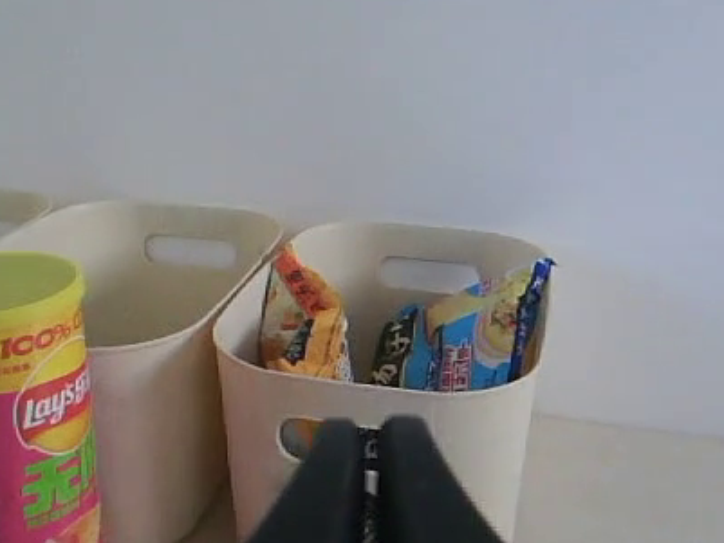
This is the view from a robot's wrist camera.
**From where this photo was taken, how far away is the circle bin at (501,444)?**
17.4 inches

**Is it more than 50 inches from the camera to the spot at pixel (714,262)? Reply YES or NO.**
NO

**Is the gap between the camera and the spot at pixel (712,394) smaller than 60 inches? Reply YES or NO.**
YES

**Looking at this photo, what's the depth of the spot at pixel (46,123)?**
27.5 inches

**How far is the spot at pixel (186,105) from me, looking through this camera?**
26.1 inches

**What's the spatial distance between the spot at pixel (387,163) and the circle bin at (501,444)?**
10.3 inches

